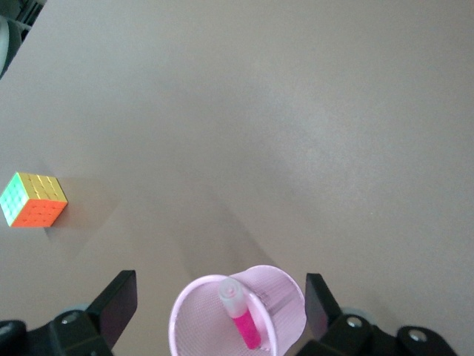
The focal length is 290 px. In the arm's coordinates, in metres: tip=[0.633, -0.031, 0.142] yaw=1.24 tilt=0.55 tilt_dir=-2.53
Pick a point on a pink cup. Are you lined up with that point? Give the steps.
Pink cup: pixel (285, 293)
Spot straight below the gripper: (291, 270)
Gap right in the image ≈ 0.005 m, after correcting for the viewing angle (in raw pixels, the point is left of the landing spot)
Gap up in the image ≈ -0.016 m
Image right, in the arm's axes = (cos(yaw), sin(yaw)) = (cos(1.24), sin(1.24)) = (0.325, 0.946)
Image up, in the arm's axes = (-sin(yaw), cos(yaw)) = (-0.946, 0.325)
Move = gap right · image right + gap up · image up = 0.005 · (0.325, 0.946) + (-0.016) · (-0.946, 0.325) = (0.017, 0.000) m
Goal = tip + move = (0.633, -0.031) + (0.017, 0.000) = (0.650, -0.031) m
Distance to move = √(0.017² + 0.000²) = 0.017 m
Lined up (within 0.02 m)? 0.017 < 0.02, so yes
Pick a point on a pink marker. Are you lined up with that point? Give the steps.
Pink marker: pixel (242, 317)
Spot straight below the gripper: (291, 270)
Gap right in the image ≈ -0.017 m
Gap up in the image ≈ -0.029 m
Image right, in the arm's axes = (cos(yaw), sin(yaw)) = (cos(1.24), sin(1.24)) = (0.325, 0.946)
Image up, in the arm's axes = (-sin(yaw), cos(yaw)) = (-0.946, 0.325)
Move = gap right · image right + gap up · image up = -0.017 · (0.325, 0.946) + (-0.029) · (-0.946, 0.325) = (0.022, -0.026) m
Goal = tip + move = (0.633, -0.031) + (0.022, -0.026) = (0.655, -0.057) m
Distance to move = √(0.022² + (-0.026)²) = 0.034 m
Lined up (within 0.02 m)? 0.034 ≥ 0.02, so no
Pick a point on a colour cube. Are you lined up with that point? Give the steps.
Colour cube: pixel (33, 198)
Spot straight below the gripper: (291, 270)
Gap right in the image ≈ -0.364 m
Gap up in the image ≈ 0.098 m
Image right, in the arm's axes = (cos(yaw), sin(yaw)) = (cos(1.24), sin(1.24)) = (0.325, 0.946)
Image up, in the arm's axes = (-sin(yaw), cos(yaw)) = (-0.946, 0.325)
Move = gap right · image right + gap up · image up = -0.364 · (0.325, 0.946) + 0.098 · (-0.946, 0.325) = (-0.211, -0.312) m
Goal = tip + move = (0.633, -0.031) + (-0.211, -0.312) = (0.422, -0.343) m
Distance to move = √((-0.211)² + (-0.312)²) = 0.377 m
Lined up (within 0.02 m)? 0.377 ≥ 0.02, so no
